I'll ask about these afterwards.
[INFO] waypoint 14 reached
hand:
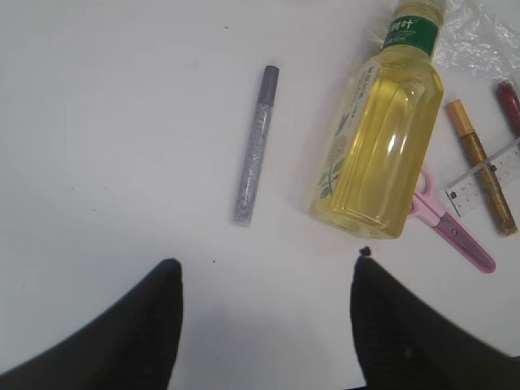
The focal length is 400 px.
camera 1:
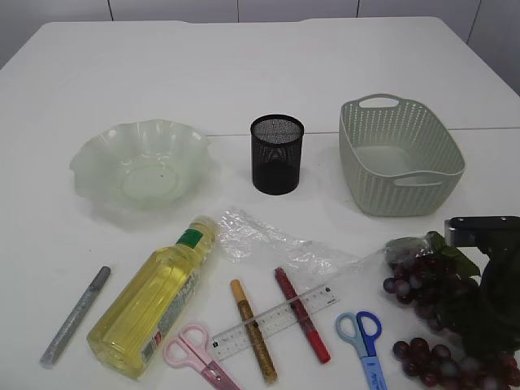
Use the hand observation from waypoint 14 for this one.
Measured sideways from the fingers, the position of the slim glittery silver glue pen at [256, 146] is 0.7 centimeters to the left.
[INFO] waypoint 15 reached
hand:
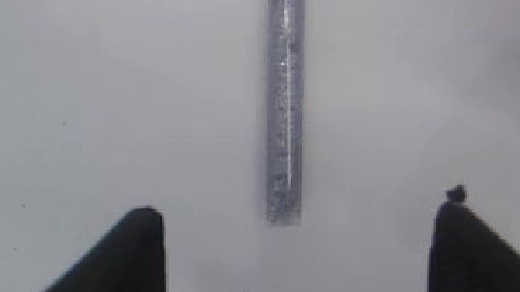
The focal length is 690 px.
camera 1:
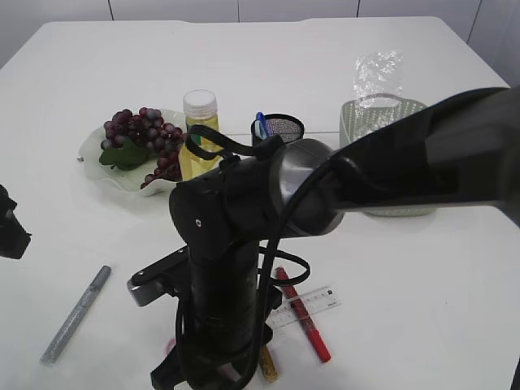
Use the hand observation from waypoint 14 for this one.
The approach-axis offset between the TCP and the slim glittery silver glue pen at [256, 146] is 19.5 centimeters.
